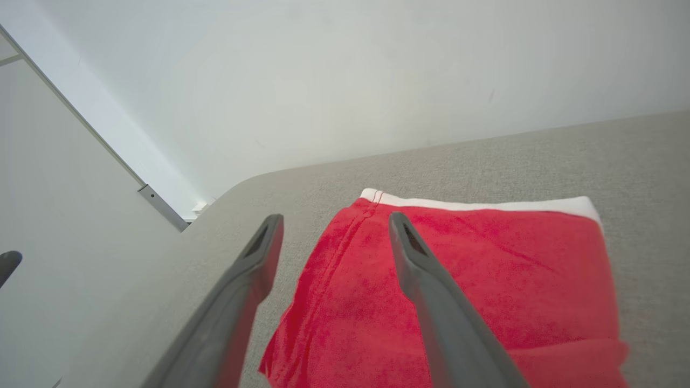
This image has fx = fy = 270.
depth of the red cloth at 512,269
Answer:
12.7cm
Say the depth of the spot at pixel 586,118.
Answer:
38.8cm
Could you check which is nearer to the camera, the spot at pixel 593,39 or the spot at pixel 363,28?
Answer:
The spot at pixel 593,39
